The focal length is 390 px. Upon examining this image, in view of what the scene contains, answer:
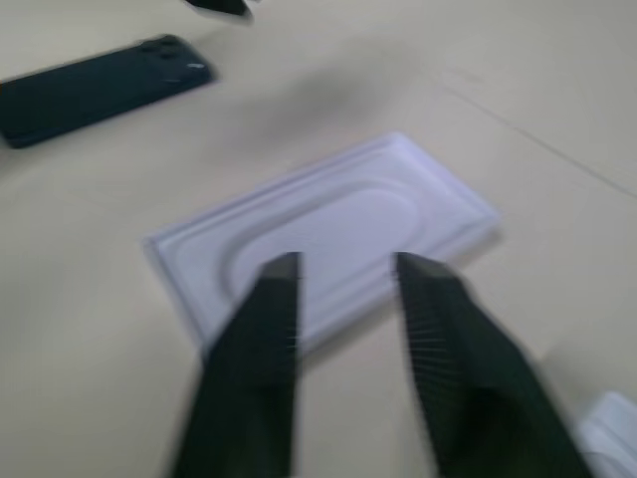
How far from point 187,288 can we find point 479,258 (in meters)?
0.151

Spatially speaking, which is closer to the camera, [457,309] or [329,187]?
[457,309]

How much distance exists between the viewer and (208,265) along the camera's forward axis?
202 millimetres

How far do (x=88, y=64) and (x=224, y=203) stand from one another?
0.187 metres

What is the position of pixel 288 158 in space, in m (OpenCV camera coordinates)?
(-0.016, -0.051, 0.253)

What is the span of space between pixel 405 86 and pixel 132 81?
20.9cm

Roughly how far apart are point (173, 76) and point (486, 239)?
25.4 cm

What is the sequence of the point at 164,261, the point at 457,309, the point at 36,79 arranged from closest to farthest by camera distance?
the point at 457,309 < the point at 164,261 < the point at 36,79

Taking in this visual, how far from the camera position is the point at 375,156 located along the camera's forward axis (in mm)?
254

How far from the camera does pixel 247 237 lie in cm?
21.3

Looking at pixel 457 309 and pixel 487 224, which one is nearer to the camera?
pixel 457 309

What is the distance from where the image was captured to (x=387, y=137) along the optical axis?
10.46 inches

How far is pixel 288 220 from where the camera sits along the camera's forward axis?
0.221 meters

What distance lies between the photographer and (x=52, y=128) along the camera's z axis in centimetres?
26.3

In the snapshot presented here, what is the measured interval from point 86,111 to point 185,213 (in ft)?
0.411

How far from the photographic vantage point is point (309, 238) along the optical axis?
0.213 meters

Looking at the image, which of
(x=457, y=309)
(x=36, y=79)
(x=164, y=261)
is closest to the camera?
(x=457, y=309)

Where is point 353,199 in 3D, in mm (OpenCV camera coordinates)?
(23, -23, 231)

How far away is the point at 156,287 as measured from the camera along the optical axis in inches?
7.66

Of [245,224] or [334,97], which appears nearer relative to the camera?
[245,224]

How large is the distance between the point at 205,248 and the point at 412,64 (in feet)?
0.781

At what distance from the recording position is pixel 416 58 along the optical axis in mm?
333

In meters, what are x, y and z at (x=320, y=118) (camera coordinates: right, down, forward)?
(0.005, -0.086, 0.279)
